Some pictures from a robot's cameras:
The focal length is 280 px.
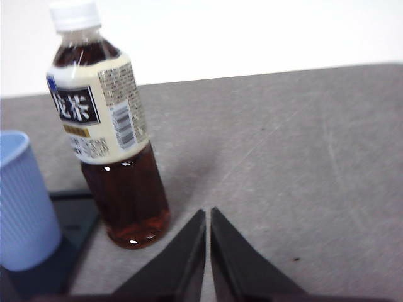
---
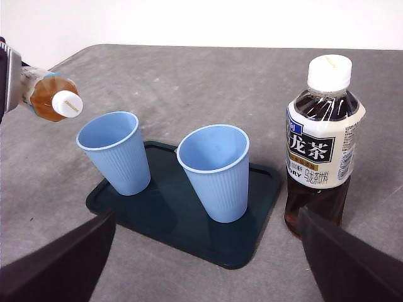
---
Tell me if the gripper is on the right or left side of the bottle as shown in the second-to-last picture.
Right.
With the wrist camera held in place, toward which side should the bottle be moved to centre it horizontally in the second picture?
Left.
